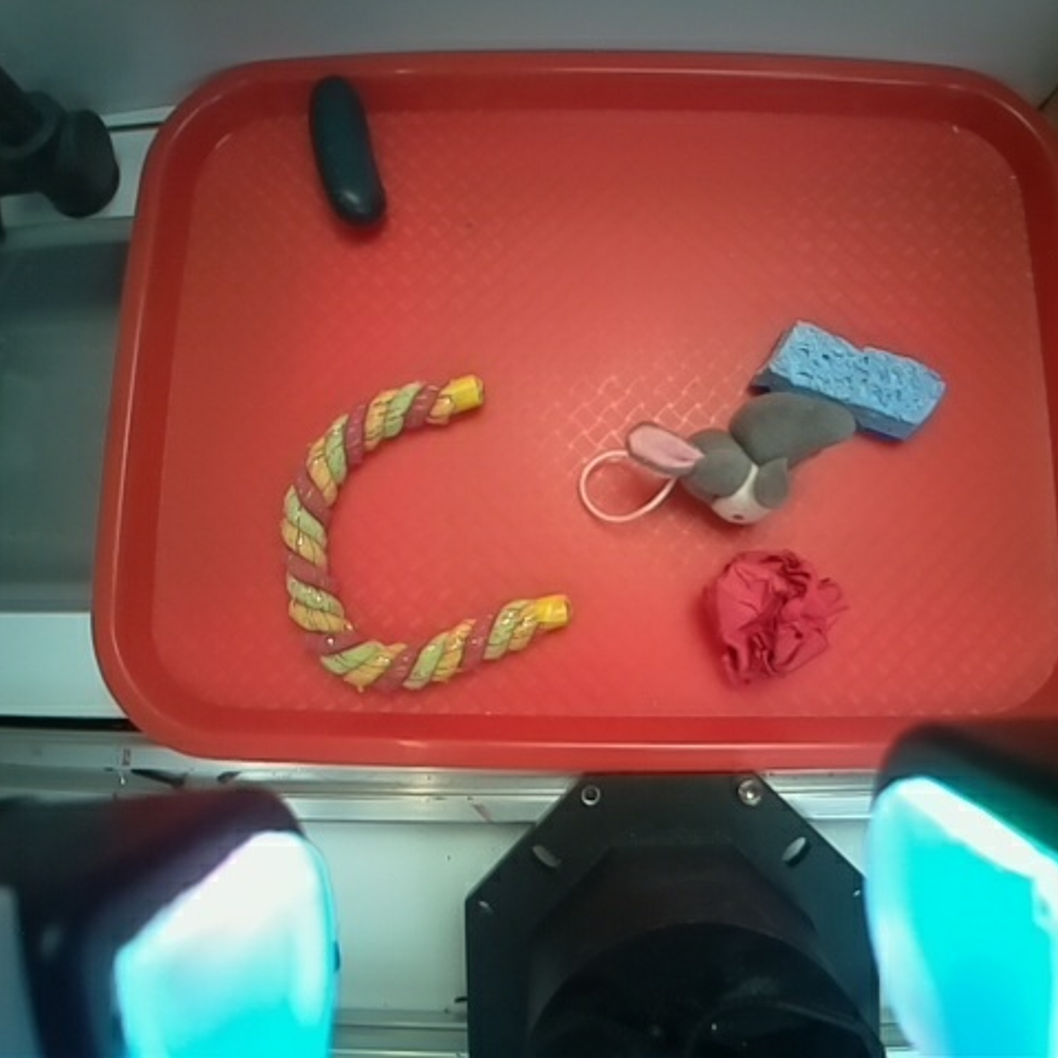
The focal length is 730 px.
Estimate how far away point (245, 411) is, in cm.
30.4
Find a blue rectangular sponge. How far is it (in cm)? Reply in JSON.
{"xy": [851, 380], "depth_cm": 28.9}
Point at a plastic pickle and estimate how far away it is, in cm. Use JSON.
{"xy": [349, 150], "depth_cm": 30.3}
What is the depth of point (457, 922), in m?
0.289
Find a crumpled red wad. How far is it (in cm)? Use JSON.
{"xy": [772, 613], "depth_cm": 26.6}
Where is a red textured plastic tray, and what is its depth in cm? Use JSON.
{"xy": [600, 199], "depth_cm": 31.9}
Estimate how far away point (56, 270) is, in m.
0.314
